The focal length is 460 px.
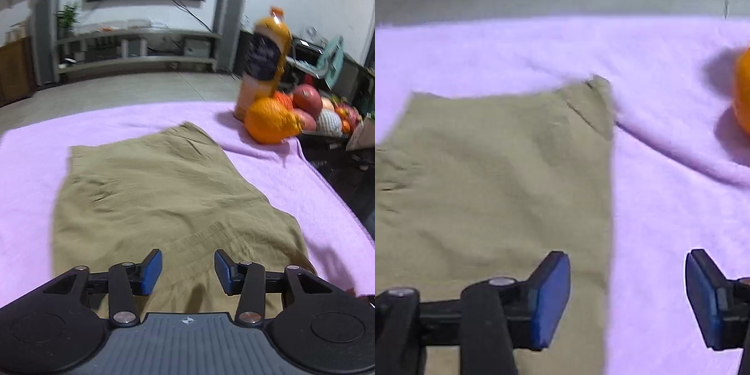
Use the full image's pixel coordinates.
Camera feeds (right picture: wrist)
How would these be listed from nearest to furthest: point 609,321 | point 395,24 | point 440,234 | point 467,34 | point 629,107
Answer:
point 609,321, point 440,234, point 629,107, point 467,34, point 395,24

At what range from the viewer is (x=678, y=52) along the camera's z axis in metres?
0.462

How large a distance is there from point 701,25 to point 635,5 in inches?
36.01

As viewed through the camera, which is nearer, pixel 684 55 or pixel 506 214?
pixel 506 214

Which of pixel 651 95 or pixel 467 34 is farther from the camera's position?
pixel 467 34

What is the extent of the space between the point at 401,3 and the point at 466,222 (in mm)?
1751

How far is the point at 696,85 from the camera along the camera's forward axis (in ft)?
1.384

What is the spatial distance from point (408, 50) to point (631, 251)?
45.3 cm

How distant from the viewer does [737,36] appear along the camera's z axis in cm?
46.1

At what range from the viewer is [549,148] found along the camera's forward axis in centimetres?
37.5

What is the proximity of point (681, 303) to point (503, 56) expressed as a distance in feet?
1.196

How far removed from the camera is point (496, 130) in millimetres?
411

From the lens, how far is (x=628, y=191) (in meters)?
0.355

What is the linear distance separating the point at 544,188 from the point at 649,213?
80 millimetres

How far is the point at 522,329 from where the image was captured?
0.313ft

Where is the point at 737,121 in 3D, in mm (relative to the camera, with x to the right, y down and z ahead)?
(151, -56, 378)

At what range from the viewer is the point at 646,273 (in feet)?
1.001

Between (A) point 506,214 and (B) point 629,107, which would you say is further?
(B) point 629,107

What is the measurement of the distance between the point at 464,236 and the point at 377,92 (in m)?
0.306

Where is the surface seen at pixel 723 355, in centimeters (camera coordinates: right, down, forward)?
(9.4, 10.4, 25.4)

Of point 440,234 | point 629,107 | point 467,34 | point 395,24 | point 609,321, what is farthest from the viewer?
point 395,24

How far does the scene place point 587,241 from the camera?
12.20 inches

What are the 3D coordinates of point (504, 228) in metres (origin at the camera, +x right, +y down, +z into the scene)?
(-0.041, 0.029, 0.327)
